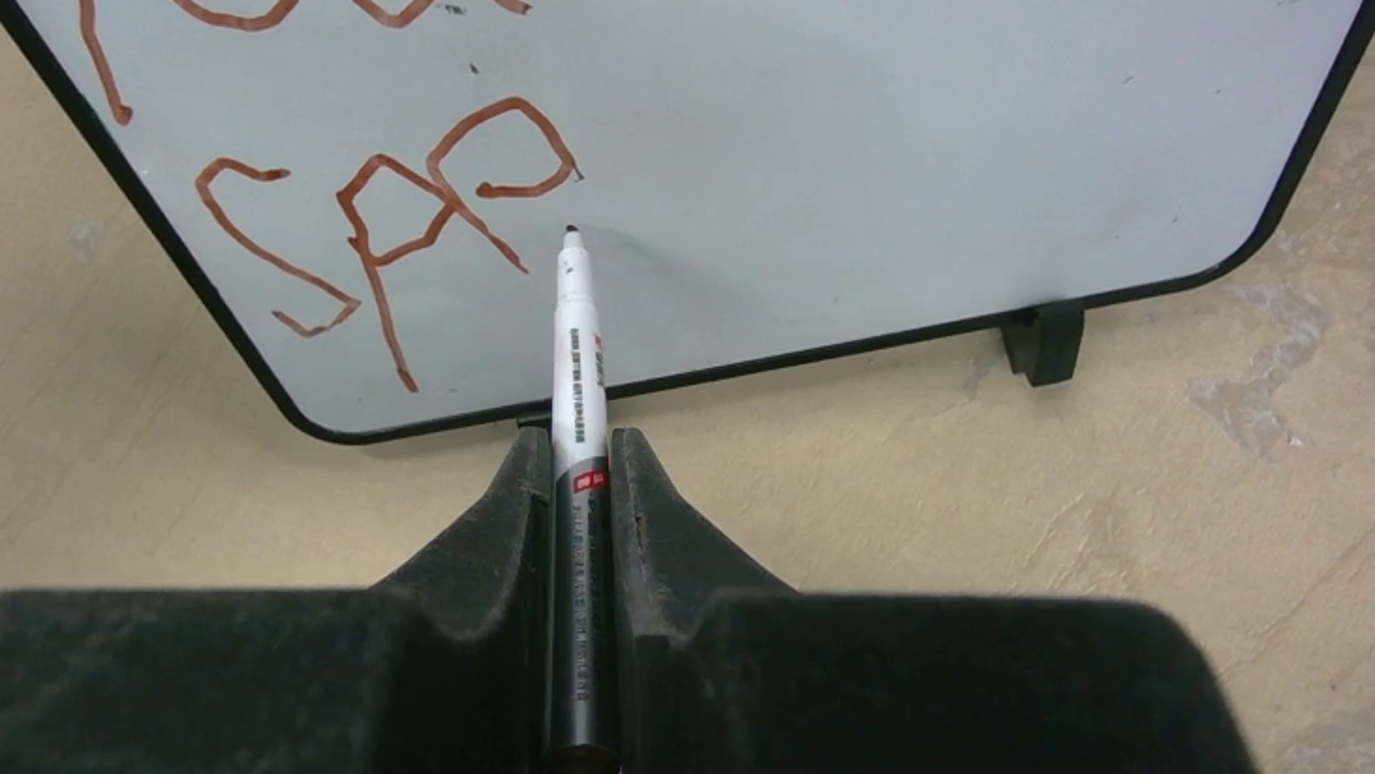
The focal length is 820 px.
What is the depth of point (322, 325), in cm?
23.4
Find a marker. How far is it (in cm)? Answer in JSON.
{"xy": [587, 526], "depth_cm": 10.1}
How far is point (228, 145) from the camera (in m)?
0.19
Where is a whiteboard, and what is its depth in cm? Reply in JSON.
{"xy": [885, 115], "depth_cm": 19.5}
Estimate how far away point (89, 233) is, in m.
0.32
